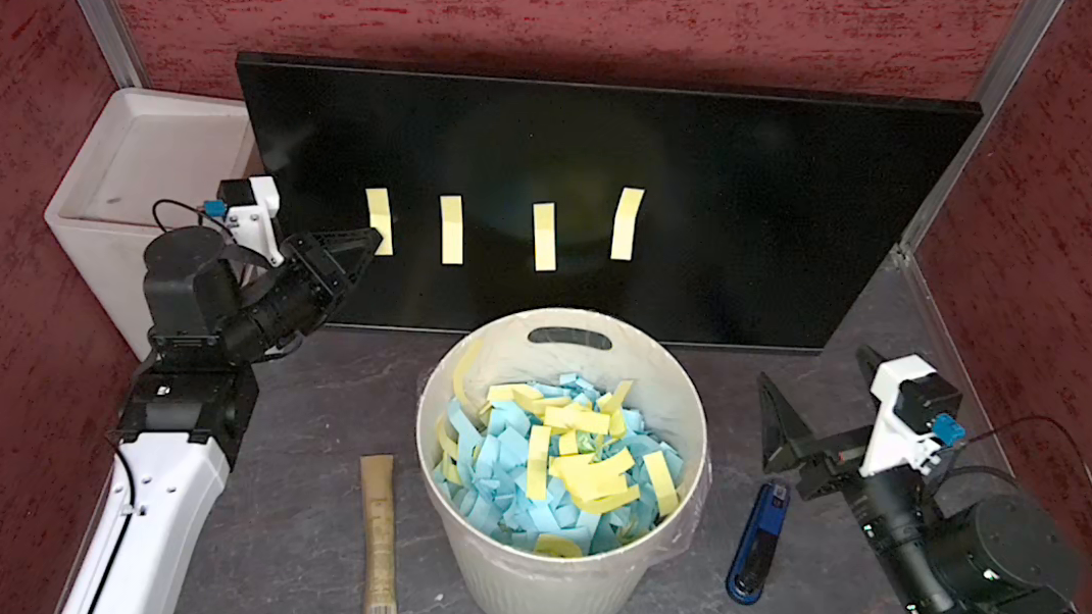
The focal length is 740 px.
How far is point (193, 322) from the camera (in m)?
0.536
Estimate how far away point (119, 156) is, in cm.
98.5
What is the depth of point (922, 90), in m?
1.064
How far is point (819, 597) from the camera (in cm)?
86.7
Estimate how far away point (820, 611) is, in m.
0.855
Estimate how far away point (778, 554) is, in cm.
88.6
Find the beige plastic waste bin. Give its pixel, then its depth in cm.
(534, 595), 68.7 cm
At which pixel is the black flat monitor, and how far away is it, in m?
(707, 208), 1.236 m
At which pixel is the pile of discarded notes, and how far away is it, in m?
(561, 465), 0.702 m
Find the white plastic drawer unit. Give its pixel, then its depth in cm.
(148, 168), 98.8 cm
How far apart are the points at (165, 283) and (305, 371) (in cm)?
55.7
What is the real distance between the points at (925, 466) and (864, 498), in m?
0.053
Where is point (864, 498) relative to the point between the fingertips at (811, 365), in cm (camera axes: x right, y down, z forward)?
1.0, 9.2, -7.7
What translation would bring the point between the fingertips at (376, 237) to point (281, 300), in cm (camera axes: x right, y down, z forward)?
-6.0, 6.1, -9.7
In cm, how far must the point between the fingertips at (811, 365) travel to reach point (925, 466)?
13.1
